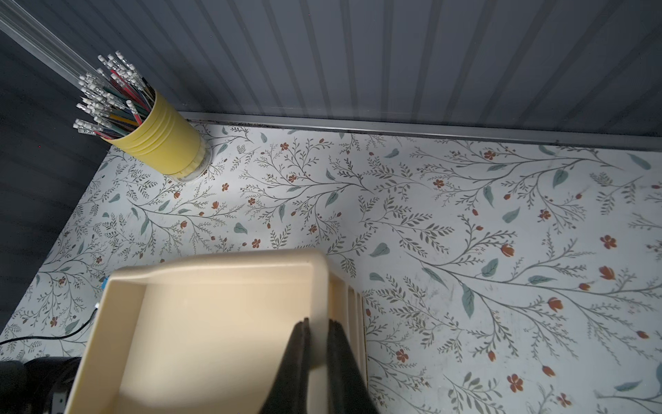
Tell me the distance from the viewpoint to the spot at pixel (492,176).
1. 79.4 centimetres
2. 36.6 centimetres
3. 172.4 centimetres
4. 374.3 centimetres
2. 36.6 centimetres

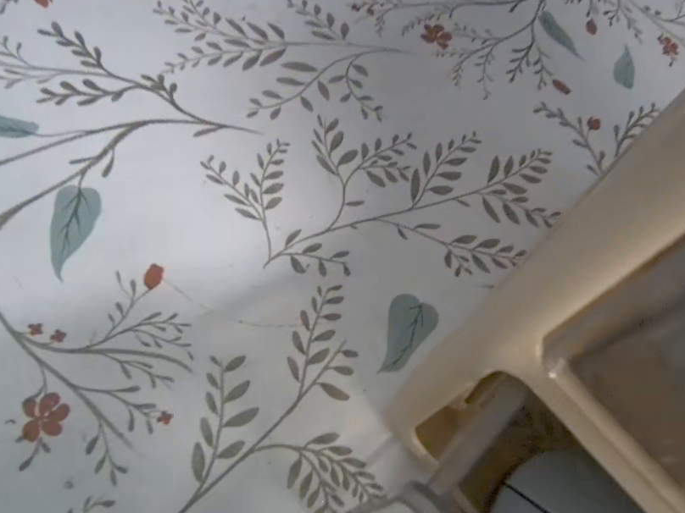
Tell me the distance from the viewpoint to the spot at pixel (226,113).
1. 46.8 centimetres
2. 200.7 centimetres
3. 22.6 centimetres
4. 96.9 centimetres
3. 22.6 centimetres

